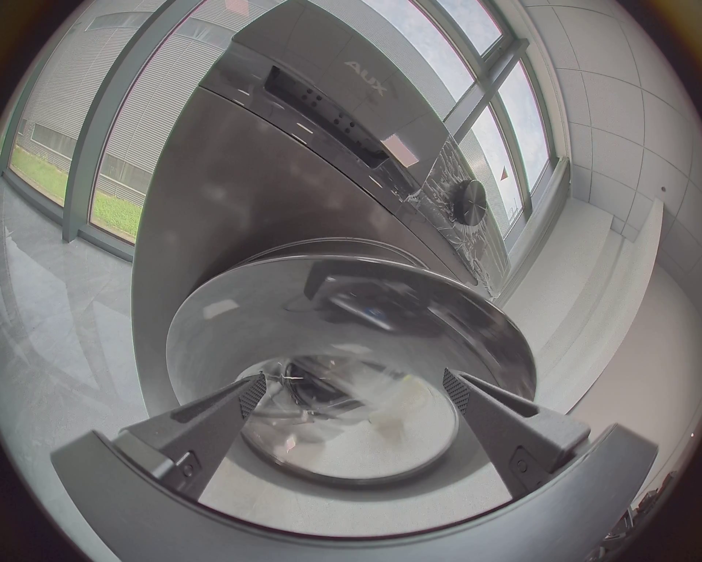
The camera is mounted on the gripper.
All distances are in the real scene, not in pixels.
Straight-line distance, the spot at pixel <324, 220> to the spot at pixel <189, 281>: 15 centimetres.
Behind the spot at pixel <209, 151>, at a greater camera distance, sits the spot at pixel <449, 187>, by 8 centimetres.
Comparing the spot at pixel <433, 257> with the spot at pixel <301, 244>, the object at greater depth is the spot at pixel <433, 257>.
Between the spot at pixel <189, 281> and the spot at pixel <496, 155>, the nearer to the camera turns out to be the spot at pixel <189, 281>.
